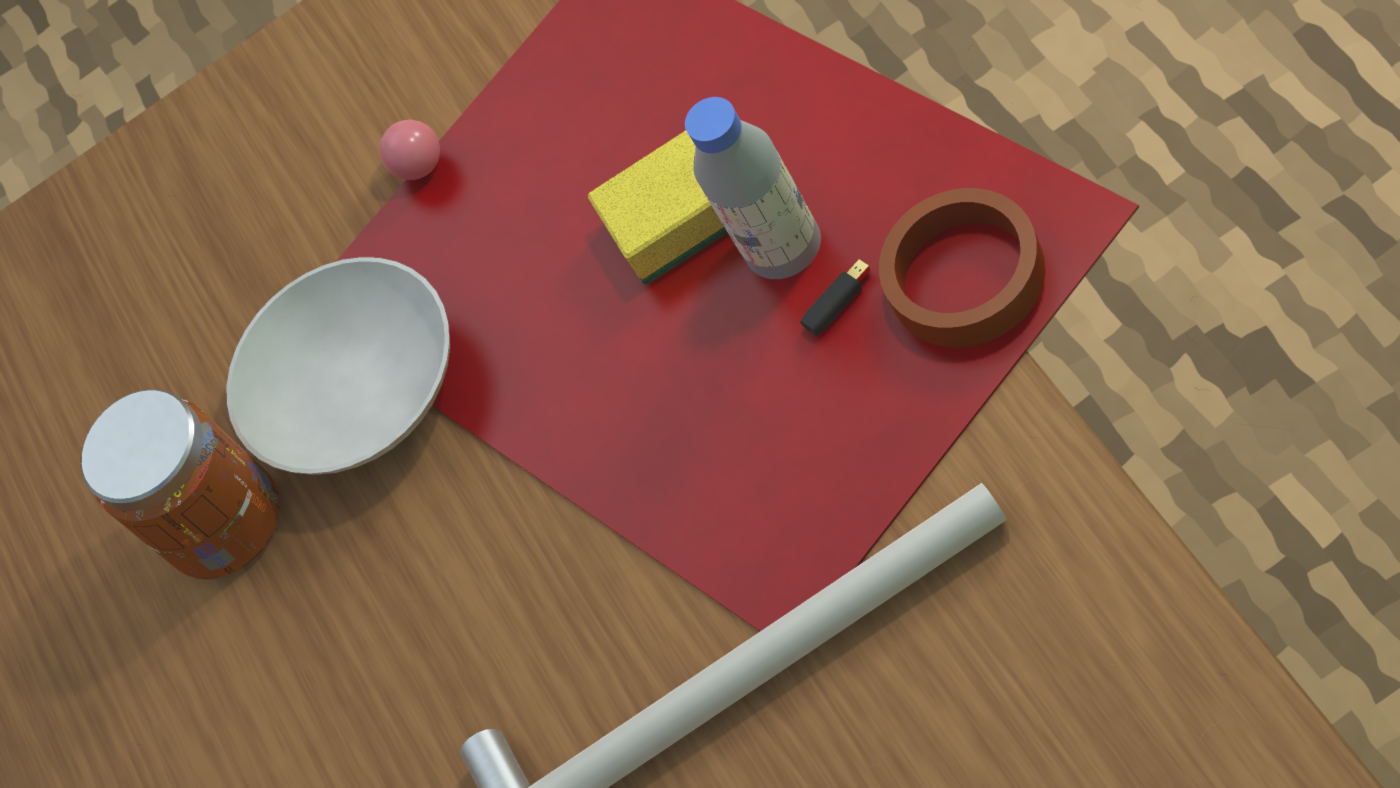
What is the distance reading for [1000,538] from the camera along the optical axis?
1416 millimetres

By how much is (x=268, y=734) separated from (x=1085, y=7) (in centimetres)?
128.0

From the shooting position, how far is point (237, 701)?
1.533m

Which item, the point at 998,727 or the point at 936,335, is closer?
the point at 998,727

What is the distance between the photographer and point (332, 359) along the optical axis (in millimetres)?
1626

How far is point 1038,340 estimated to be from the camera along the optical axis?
230.2cm

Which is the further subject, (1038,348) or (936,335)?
(1038,348)

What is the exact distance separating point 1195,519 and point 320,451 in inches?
34.87

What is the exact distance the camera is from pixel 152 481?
4.889 ft

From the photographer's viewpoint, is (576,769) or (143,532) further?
(143,532)

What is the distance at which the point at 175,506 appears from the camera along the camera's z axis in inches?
59.09

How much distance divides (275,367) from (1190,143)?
1051 mm

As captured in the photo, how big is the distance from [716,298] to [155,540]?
1.223ft

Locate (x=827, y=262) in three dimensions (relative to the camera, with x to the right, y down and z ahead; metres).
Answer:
(0.078, -0.080, 1.539)

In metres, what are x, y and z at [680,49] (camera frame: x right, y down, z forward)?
(-0.013, -0.227, 1.657)

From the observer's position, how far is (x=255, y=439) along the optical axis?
1585 mm

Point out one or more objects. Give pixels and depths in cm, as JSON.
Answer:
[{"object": "bottle", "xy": [751, 191], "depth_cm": 146.5}]

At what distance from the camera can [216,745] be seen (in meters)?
1.523
